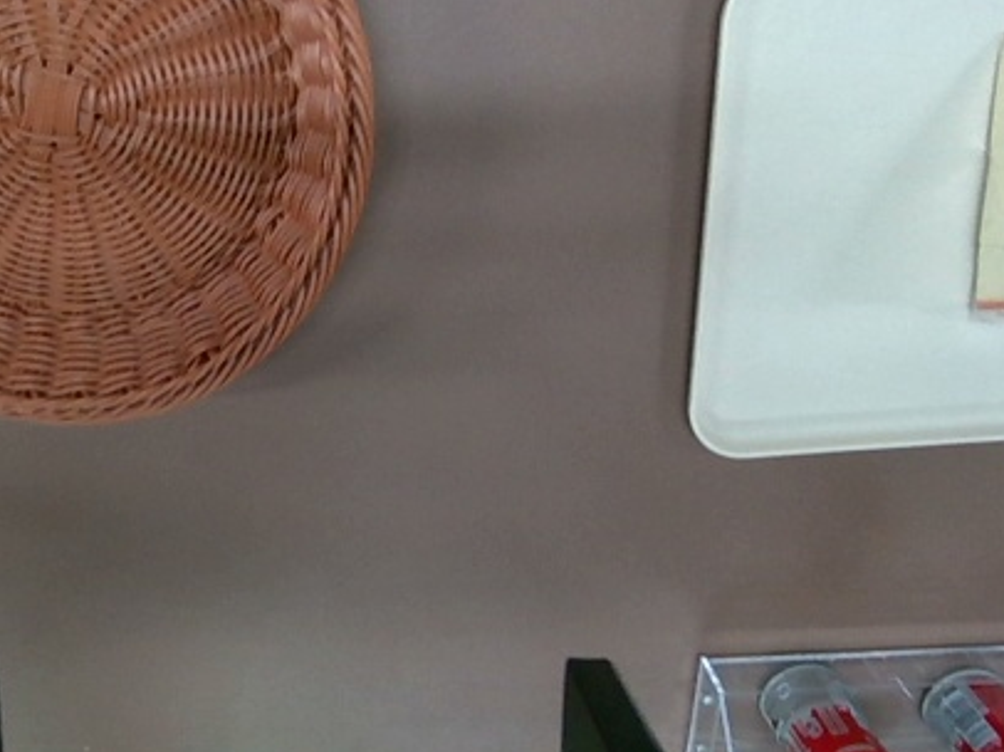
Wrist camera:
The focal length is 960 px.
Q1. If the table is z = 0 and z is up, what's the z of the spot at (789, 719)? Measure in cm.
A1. The spot at (789, 719) is 3.9 cm above the table.

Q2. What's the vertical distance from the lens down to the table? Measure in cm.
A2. The camera is 47.2 cm above the table.

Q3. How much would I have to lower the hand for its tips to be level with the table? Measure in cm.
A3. To bring its tips level with the table, the hand must descend 34.5 cm.

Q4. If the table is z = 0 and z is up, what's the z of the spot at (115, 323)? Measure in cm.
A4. Relative to the table, the height of the spot at (115, 323) is 1.5 cm.

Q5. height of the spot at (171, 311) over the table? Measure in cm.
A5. Relative to the table, the height of the spot at (171, 311) is 1.7 cm.

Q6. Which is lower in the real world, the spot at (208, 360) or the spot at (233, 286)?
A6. Of the spot at (208, 360) and the spot at (233, 286), the spot at (233, 286) is lower.

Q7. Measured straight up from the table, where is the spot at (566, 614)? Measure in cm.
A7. Relative to the table, the height of the spot at (566, 614) is 0.0 cm.

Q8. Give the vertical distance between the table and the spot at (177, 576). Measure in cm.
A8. The spot at (177, 576) is 0.0 cm above the table.

